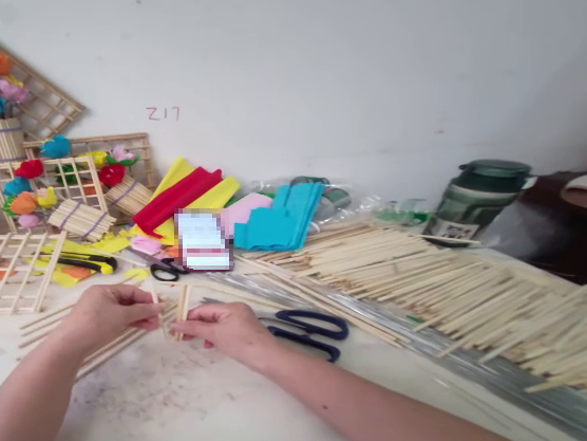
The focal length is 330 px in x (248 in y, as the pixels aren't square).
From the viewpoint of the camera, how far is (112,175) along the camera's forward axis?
51.9 cm

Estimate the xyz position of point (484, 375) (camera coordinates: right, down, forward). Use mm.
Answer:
(171, 200, 401)

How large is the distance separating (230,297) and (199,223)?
0.188m

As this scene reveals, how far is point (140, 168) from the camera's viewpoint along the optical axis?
612mm

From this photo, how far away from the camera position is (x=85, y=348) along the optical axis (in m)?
0.225

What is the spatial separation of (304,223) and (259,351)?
34.7 centimetres

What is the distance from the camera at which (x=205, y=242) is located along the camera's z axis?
0.527 meters

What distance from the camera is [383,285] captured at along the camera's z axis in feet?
1.687

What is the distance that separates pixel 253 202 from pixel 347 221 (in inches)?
6.56

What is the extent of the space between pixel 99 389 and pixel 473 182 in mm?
638

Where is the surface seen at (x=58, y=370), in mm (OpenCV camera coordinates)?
(-169, 154, 198)

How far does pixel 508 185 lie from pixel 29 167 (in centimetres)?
69.8

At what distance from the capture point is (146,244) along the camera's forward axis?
502mm

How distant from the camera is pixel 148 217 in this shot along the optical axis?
0.503m

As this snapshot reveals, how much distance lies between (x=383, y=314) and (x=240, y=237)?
24.9 centimetres

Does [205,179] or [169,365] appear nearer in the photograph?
[169,365]

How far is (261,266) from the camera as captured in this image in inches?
20.59

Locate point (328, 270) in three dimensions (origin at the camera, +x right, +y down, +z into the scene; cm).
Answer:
(4.3, 9.1, 50.8)

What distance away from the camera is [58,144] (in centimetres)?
46.3
